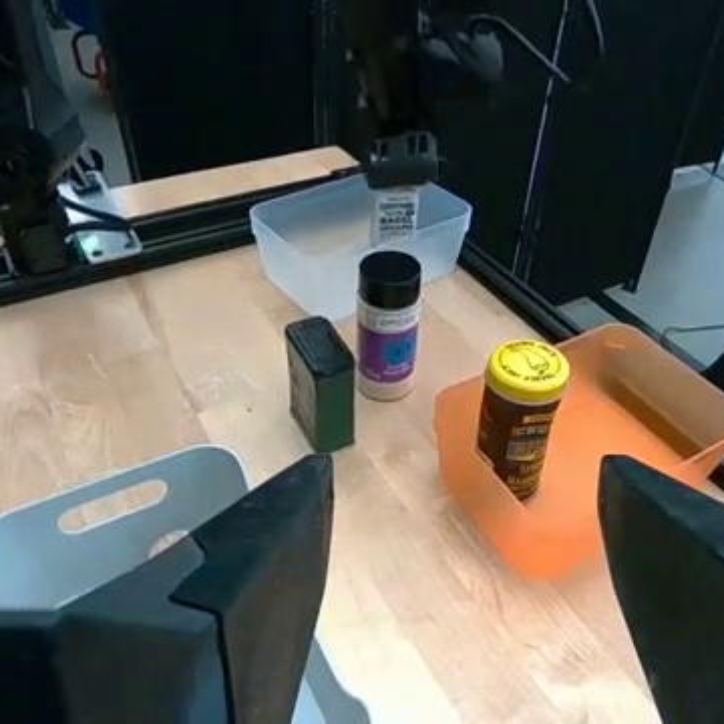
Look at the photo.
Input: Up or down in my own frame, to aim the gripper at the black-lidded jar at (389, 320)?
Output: To aim directly at the black-lidded jar at (389, 320), the end effector must shift, in its own frame, down.
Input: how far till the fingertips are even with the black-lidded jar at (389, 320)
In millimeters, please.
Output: Close to 350 mm.
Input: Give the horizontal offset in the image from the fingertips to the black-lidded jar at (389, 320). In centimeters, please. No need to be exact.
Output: Roughly 2 cm left for the black-lidded jar at (389, 320).
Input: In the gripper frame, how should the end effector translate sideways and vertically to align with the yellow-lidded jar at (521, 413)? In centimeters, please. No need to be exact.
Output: In the tool frame, pointing the fingers straight at the yellow-lidded jar at (521, 413) calls for a shift of 6 cm right and 11 cm down.
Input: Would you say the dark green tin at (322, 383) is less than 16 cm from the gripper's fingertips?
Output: no
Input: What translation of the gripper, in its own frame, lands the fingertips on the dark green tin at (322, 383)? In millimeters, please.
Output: The TCP reaches the dark green tin at (322, 383) after a tool-frame translation of 63 mm left, 105 mm down and 297 mm forward.
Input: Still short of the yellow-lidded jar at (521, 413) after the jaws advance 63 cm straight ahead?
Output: no
